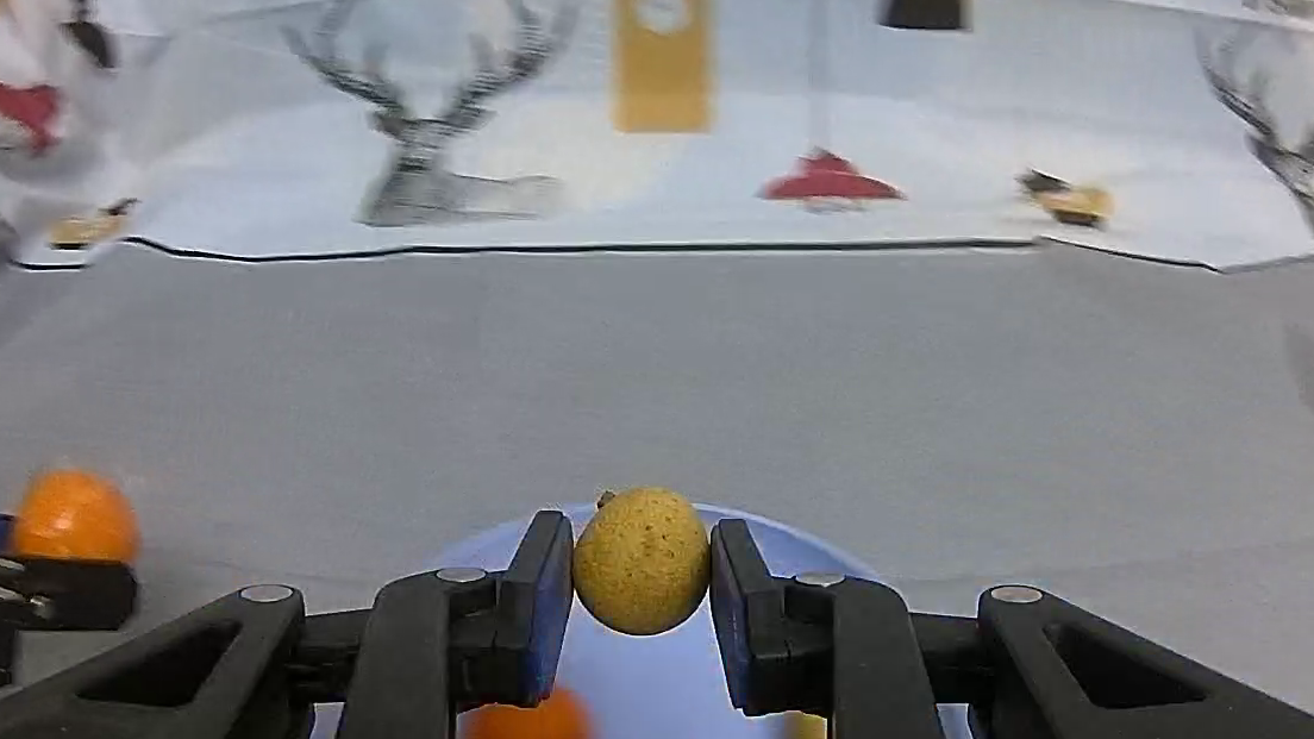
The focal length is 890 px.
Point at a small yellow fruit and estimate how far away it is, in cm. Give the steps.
Position in the image: (640, 559)
Edges: (640, 488), (640, 634)
Size in pixels = 634 - 488 = 146 px
True size: about 2.3 cm
Distance from the camera = focal length * true size / size in pixels = 890 * 2.3 / 146 = 14.0 cm
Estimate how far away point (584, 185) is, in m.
0.520
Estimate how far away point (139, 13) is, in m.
0.531
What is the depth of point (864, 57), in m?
0.540
